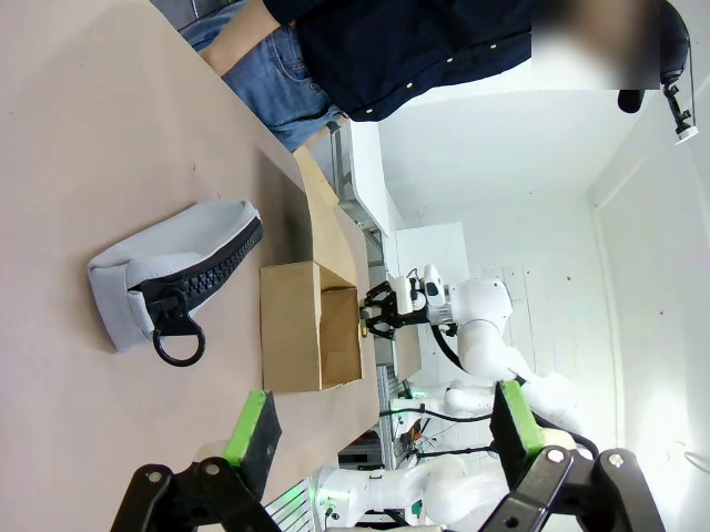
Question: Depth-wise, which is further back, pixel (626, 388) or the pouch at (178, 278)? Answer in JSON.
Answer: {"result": "pixel (626, 388)"}

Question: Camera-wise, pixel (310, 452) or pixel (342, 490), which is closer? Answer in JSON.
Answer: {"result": "pixel (310, 452)"}

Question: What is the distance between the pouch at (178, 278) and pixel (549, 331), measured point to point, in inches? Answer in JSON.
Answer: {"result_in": 136}

